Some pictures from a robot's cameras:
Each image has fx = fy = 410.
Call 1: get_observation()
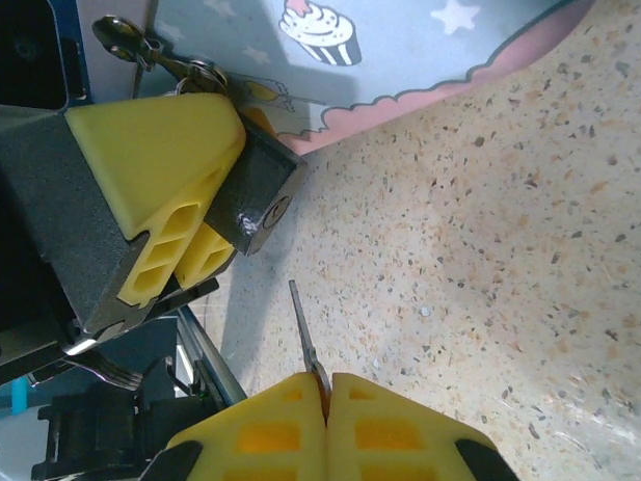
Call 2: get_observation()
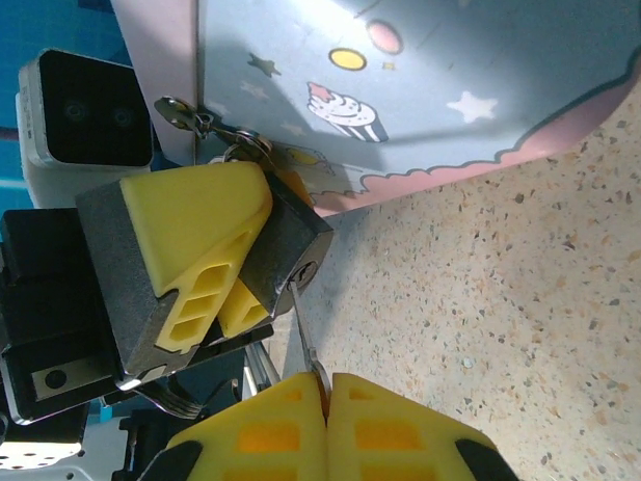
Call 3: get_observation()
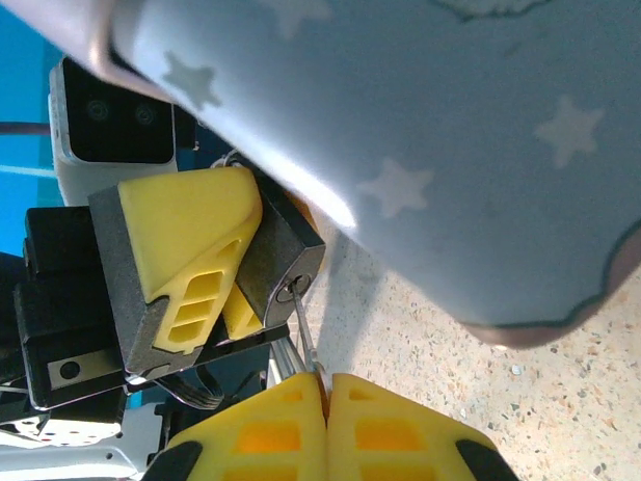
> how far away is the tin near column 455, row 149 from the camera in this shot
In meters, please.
roughly 0.043 meters
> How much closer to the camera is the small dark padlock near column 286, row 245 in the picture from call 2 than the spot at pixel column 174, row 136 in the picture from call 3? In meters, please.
0.069 meters
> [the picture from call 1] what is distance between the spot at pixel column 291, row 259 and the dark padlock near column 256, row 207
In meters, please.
roughly 0.159 meters
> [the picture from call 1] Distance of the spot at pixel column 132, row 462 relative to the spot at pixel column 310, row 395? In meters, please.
roughly 0.356 meters
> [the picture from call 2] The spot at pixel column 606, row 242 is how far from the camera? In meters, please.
roughly 0.101 meters
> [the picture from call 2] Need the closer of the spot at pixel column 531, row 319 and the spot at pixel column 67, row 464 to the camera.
the spot at pixel column 531, row 319
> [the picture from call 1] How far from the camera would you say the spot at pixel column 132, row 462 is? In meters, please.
roughly 0.350 meters
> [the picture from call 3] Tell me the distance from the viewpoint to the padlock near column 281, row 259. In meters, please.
roughly 0.101 meters
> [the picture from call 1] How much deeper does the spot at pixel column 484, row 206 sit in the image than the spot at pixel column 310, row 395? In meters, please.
roughly 0.049 meters
